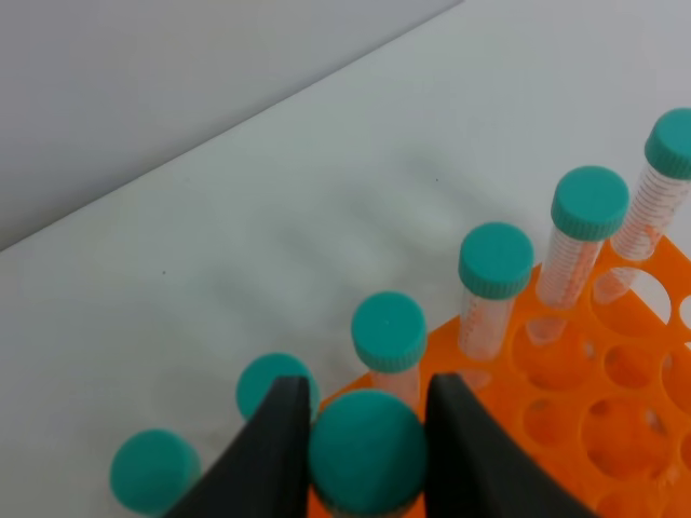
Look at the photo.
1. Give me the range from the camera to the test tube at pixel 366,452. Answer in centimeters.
10.5
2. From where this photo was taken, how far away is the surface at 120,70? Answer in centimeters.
31.2
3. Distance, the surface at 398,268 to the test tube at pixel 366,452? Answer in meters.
0.216
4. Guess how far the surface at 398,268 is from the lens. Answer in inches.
12.5
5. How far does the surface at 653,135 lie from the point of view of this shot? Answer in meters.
0.196
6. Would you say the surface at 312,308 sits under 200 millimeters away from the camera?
No
